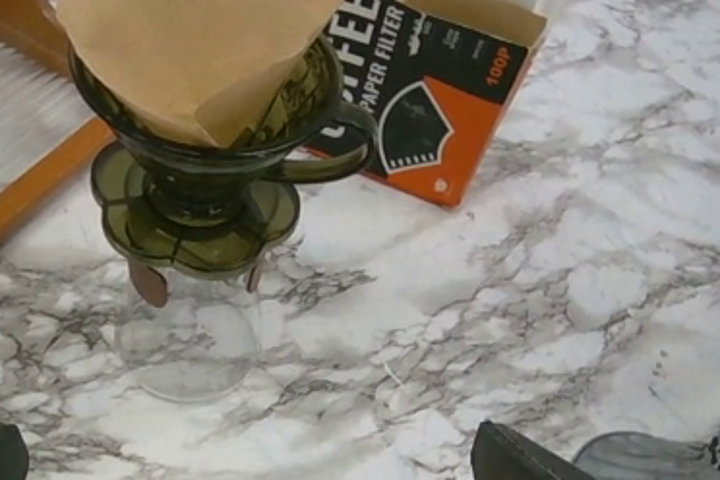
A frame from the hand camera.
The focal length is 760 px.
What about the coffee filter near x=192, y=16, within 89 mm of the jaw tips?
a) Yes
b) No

b)

